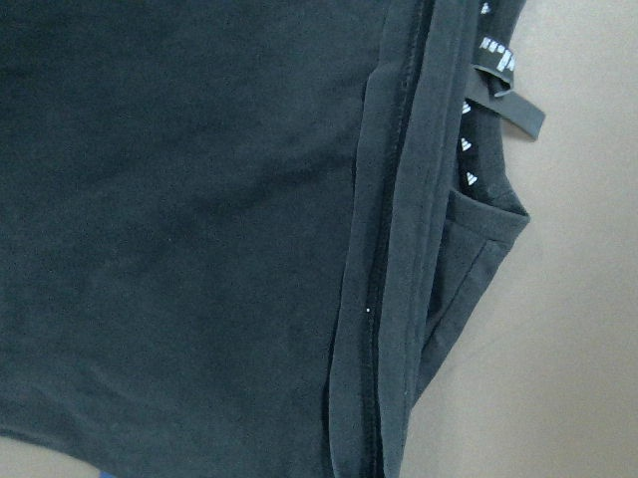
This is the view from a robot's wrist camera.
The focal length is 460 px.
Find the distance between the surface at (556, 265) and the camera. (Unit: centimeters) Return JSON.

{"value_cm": 24.9}

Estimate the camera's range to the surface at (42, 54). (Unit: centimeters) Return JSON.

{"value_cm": 22.7}

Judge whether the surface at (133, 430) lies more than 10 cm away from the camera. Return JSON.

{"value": true}

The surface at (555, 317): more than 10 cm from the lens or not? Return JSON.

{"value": true}

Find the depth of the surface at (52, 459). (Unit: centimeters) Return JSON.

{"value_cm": 22.4}

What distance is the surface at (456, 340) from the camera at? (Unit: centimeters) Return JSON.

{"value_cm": 23.7}

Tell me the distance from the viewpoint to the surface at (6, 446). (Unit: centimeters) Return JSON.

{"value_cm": 22.3}

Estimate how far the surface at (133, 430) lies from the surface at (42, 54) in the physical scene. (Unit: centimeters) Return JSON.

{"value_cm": 19.0}

